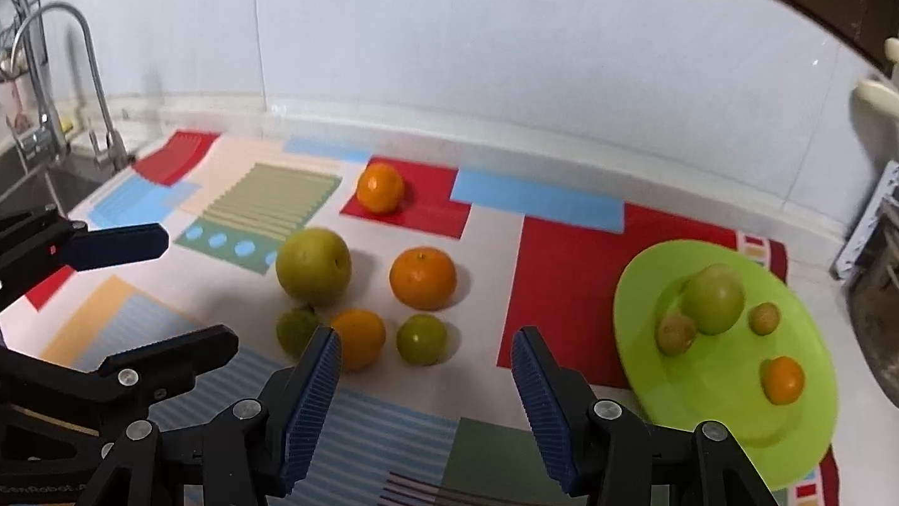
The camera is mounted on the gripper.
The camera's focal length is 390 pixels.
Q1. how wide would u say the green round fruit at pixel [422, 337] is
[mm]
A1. Width-wise, the green round fruit at pixel [422, 337] comes in at 28 mm.

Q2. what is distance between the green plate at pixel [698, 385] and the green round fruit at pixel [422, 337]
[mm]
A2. From the green plate at pixel [698, 385] to the green round fruit at pixel [422, 337] it is 182 mm.

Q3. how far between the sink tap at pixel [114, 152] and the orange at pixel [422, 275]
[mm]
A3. The segment joining the sink tap at pixel [114, 152] and the orange at pixel [422, 275] has a length of 464 mm.

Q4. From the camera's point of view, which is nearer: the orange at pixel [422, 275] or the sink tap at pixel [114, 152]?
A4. Of the orange at pixel [422, 275] and the sink tap at pixel [114, 152], the camera is closer to the orange.

